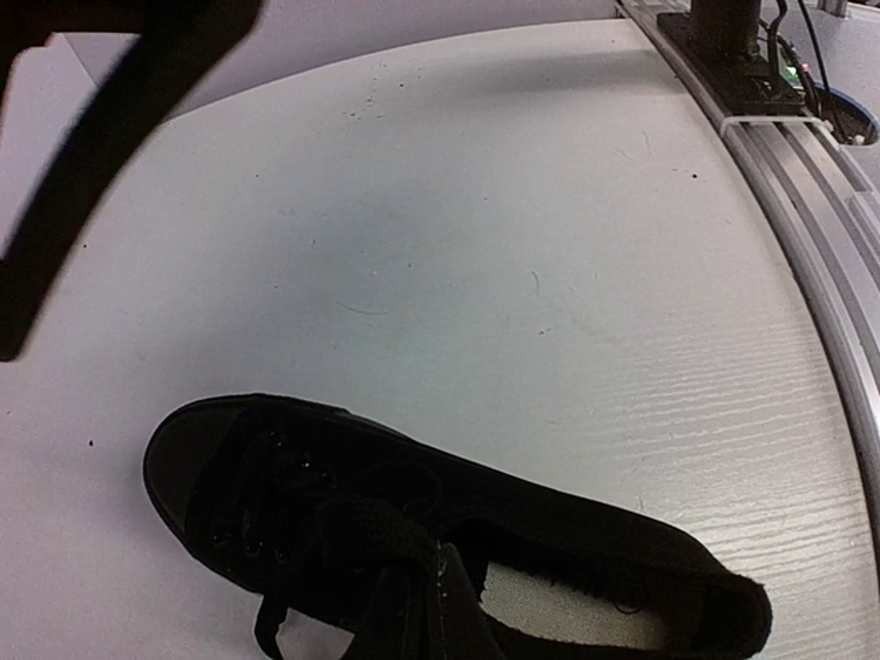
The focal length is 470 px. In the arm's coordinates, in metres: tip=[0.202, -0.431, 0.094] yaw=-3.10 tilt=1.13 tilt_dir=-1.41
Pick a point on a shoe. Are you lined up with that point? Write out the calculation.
Shoe: at (282, 508)
Where the gripper would land if lowered vertically: (487, 591)
Error right in the image ≈ -0.065 m
Error up in the image ≈ 0.026 m
Image right, in the arm's axes = (cos(yaw), sin(yaw)) = (cos(-3.10), sin(-3.10)) = (-0.999, -0.042)
Image up, in the arm's axes = (-sin(yaw), cos(yaw)) = (0.042, -0.999)
Move = error right × image right + error up × image up = -0.065 × (-0.999, -0.042) + 0.026 × (0.042, -0.999) = (0.066, -0.023) m
Target = tip + move = (0.202, -0.431) + (0.066, -0.023) = (0.268, -0.454) m
Length of the move = √(0.066² + (-0.023)²) = 0.070 m
Lined up (within 0.02 m)? 0.070 ≥ 0.02, so no
